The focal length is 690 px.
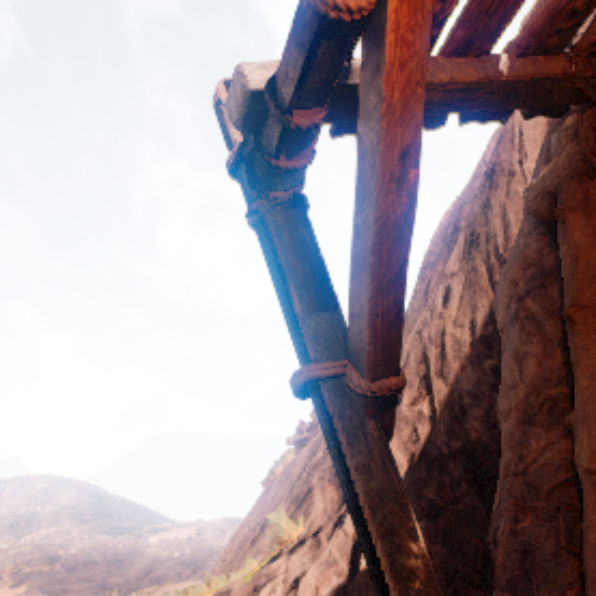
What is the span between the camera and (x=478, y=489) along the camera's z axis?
5630 mm

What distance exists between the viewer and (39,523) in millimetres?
68764

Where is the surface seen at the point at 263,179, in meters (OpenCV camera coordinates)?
(-0.15, -0.55, 3.42)

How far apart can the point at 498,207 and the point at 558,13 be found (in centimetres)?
352

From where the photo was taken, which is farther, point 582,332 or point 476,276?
point 476,276

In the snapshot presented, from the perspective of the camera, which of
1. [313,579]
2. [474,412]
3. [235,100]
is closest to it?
[235,100]

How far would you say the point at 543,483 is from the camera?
3.98m

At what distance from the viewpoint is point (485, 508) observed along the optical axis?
5.45m

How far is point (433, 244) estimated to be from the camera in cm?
1217

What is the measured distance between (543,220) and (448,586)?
2.85m

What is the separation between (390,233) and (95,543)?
6855 centimetres

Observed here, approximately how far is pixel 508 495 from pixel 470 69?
254 cm

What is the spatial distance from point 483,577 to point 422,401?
2.19 m

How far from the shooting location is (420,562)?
10.1ft

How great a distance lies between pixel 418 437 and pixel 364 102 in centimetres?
447

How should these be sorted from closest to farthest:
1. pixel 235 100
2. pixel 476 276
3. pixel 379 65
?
pixel 379 65 < pixel 235 100 < pixel 476 276

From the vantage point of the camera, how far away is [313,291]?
3401mm

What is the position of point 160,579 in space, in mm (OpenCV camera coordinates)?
(-11678, 24324, 57503)

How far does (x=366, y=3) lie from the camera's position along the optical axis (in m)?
2.52

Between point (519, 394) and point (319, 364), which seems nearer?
point (319, 364)

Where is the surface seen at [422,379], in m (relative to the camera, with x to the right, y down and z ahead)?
(1.32, 0.88, 7.05)

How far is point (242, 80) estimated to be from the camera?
3.14 m

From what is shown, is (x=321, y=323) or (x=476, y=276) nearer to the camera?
(x=321, y=323)
